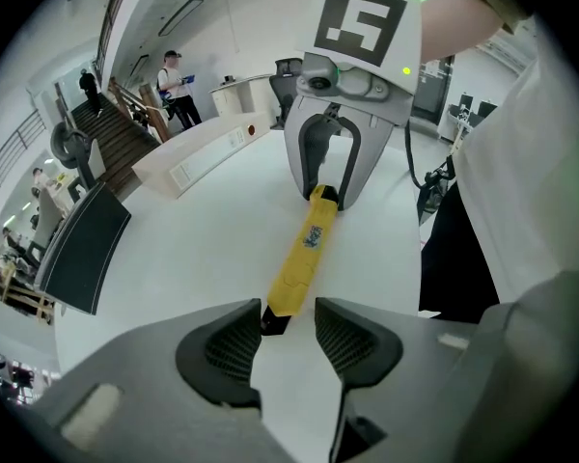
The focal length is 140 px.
Which lies at the greater depth: the surface at x=230, y=193 or the surface at x=271, y=215?

The surface at x=230, y=193

What's the camera's distance to the surface at x=158, y=225? (Unit: centimeters)

18.1 cm

Give me the range from the camera to the surface at x=375, y=103. (Unit: centimeters)

8.3 cm

Verify: the surface at x=392, y=186 has smaller depth from the camera than the surface at x=274, y=243. (Y/N)

N

